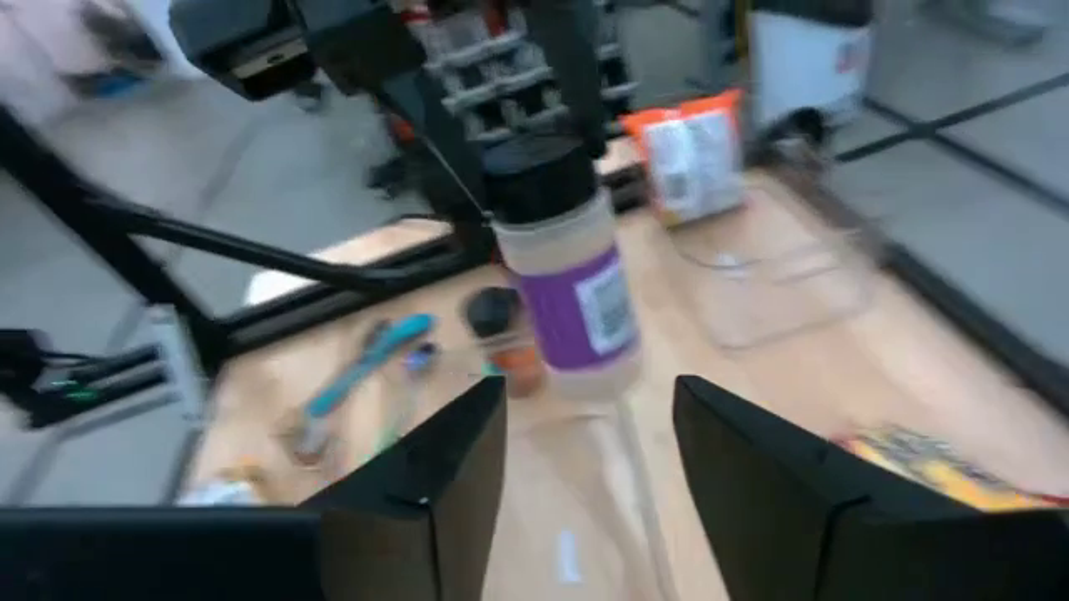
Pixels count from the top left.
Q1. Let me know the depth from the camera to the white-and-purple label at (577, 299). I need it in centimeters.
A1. Estimated at 20.6 centimeters.

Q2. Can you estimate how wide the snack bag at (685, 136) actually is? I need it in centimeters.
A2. 9.9 centimeters or so.

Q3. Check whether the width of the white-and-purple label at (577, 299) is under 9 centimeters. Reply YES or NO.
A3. YES.

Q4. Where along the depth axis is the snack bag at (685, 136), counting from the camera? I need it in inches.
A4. The camera is 21.7 inches from the snack bag at (685, 136).

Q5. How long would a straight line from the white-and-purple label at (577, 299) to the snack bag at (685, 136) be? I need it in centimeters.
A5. Somewhere around 41.0 centimeters.

